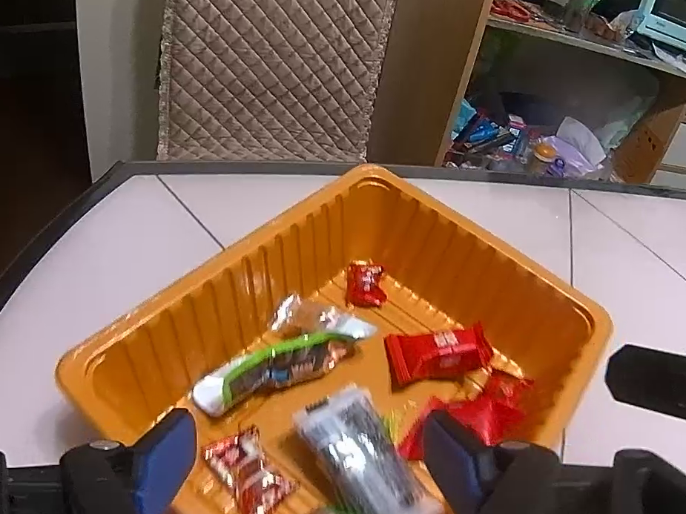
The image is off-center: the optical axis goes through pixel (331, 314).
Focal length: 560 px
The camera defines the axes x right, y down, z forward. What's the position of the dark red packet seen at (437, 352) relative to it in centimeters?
(7.9, 4.3, 34.3)
